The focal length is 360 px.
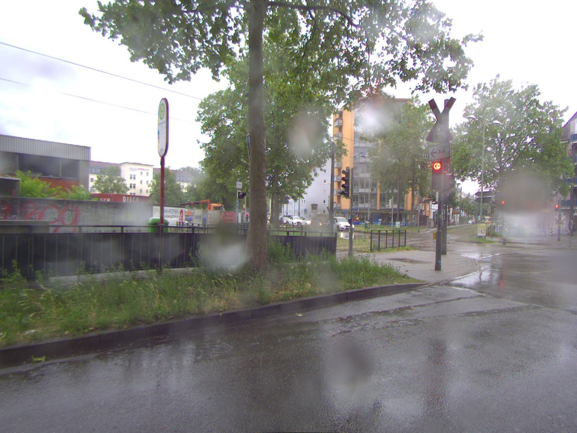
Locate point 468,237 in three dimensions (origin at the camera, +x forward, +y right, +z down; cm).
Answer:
(2507, 1297, 148)

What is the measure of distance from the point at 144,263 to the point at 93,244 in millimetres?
1354

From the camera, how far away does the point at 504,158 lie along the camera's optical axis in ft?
125

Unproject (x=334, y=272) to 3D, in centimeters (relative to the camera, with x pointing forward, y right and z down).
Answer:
(778, 101, 119)

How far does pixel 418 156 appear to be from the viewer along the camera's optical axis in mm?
10751

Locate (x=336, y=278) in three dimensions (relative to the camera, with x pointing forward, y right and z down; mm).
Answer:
(7687, 1052, 1291)

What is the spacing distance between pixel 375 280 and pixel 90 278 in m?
5.50

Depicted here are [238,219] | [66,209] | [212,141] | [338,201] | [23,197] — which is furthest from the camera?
[338,201]

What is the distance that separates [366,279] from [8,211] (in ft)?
46.2

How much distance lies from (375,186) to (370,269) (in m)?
59.8

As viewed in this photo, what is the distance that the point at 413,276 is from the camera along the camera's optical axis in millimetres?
8511

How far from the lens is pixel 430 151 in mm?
10670

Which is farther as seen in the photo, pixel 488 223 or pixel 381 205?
pixel 381 205

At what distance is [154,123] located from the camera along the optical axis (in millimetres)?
7530

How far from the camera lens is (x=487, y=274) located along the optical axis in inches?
1388

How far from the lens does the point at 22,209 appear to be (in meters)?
14.5

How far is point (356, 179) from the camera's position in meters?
66.6

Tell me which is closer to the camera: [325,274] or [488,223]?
[325,274]

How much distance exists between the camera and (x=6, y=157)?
22052 mm

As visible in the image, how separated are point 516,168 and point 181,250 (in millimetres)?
35406

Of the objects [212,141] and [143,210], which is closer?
[143,210]

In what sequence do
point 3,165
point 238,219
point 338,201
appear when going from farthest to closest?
point 338,201, point 3,165, point 238,219

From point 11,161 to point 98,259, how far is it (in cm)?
1715
